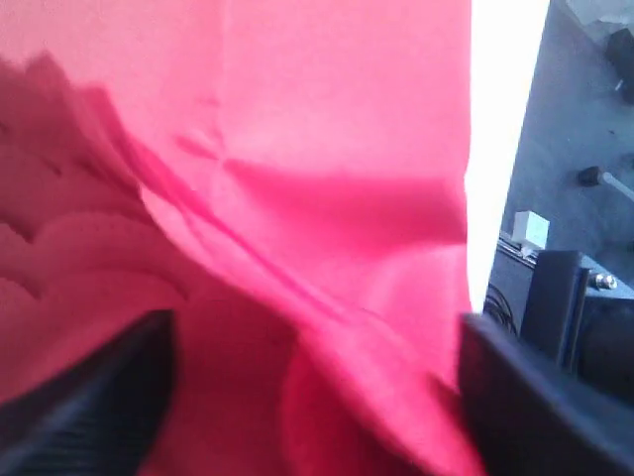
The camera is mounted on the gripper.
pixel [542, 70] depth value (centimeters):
157.7
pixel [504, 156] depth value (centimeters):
25.3
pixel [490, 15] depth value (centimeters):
25.7
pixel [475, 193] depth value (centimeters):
23.9
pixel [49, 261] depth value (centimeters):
12.6
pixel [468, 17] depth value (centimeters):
22.3
